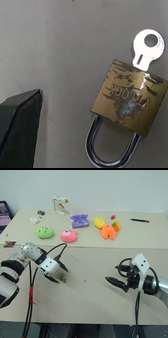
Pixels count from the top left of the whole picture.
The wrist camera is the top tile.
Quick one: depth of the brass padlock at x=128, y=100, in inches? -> 3.8 in
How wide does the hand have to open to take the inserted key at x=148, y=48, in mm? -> 11 mm
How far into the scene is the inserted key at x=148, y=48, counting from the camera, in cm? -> 10.2 cm
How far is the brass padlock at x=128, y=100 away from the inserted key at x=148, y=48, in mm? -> 22 mm
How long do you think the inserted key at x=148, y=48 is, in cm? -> 1.6 cm
